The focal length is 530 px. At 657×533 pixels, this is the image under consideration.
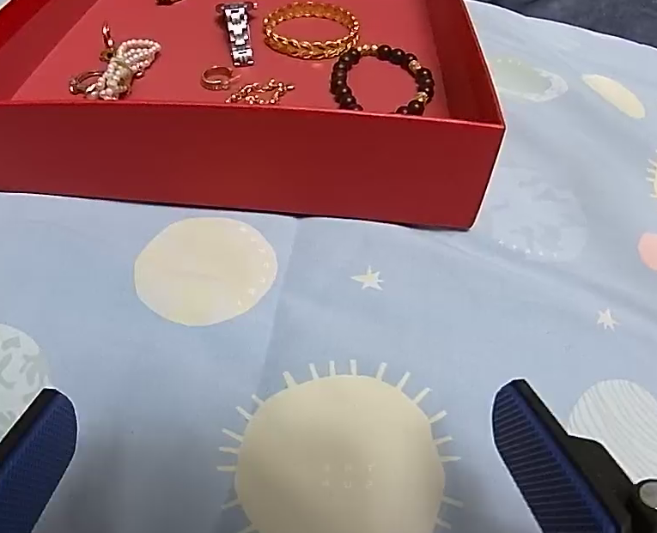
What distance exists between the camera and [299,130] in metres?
0.167

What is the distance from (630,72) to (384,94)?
196mm

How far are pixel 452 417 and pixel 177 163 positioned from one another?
0.127 meters

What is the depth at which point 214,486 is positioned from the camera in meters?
0.137

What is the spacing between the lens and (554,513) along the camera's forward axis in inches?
3.09

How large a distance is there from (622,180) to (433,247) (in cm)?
11.4

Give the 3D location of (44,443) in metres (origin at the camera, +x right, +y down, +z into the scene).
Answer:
(-0.054, 0.035, 0.087)

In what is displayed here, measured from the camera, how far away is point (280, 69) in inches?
10.30

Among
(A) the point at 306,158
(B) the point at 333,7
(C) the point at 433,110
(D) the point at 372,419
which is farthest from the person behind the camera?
(B) the point at 333,7

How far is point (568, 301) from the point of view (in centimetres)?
18.4

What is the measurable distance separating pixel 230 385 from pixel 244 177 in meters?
0.074

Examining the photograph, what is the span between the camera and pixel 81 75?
251mm

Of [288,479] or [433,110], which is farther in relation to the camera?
[433,110]

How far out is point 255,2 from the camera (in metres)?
0.313

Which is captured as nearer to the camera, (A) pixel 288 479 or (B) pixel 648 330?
(A) pixel 288 479

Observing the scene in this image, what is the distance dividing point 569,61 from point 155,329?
0.960 ft

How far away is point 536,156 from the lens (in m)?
0.230

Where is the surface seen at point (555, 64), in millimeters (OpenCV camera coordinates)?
(141, -120, 285)

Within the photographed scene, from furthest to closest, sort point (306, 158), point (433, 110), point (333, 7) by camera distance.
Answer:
point (333, 7) → point (433, 110) → point (306, 158)

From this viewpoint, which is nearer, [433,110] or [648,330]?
[648,330]

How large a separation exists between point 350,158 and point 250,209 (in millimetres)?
47

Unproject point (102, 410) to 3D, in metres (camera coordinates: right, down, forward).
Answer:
(-0.068, 0.045, 0.147)

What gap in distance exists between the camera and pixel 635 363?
0.554ft
